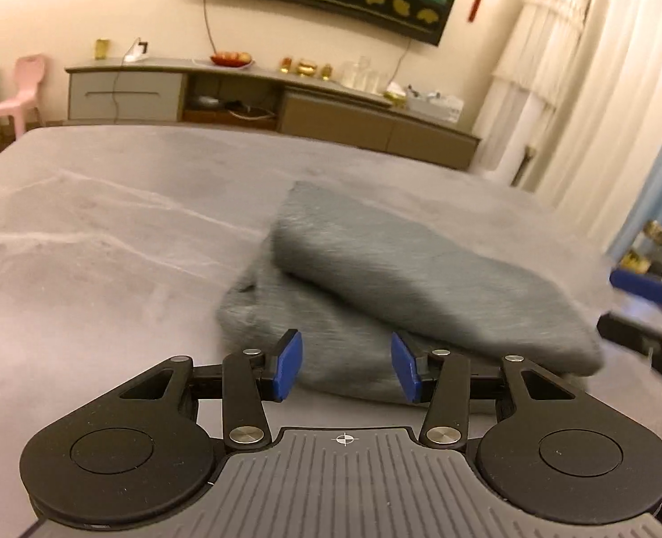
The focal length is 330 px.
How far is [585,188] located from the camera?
1.427 m

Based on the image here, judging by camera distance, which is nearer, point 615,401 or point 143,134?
point 615,401

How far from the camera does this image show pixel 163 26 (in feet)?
4.206

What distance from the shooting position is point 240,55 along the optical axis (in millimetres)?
1433

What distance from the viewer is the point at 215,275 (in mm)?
266

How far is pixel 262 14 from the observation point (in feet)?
4.516

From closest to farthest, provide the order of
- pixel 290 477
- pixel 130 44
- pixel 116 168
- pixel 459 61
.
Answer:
pixel 290 477 < pixel 116 168 < pixel 130 44 < pixel 459 61

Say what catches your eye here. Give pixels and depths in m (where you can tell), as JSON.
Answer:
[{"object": "grey table", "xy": [95, 258], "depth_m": 0.235}, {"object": "long low cabinet", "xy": [270, 101], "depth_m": 1.589}, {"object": "grey-green garment", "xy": [386, 284]}, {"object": "pink chair", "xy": [19, 96]}]

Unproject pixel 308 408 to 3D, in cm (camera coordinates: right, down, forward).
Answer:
(-1.4, 8.2, 18.3)

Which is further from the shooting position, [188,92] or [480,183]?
[188,92]

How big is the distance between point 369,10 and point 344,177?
60.92 inches

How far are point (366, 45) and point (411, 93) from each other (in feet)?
1.301

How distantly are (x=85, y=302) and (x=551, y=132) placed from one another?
230.0cm

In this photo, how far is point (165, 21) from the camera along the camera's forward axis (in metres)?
1.263

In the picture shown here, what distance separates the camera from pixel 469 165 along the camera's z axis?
6.330 ft

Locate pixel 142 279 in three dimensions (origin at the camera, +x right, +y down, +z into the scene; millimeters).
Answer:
(-151, 9, 236)

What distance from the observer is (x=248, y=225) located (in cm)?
33.3

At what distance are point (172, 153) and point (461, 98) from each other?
2.092 meters
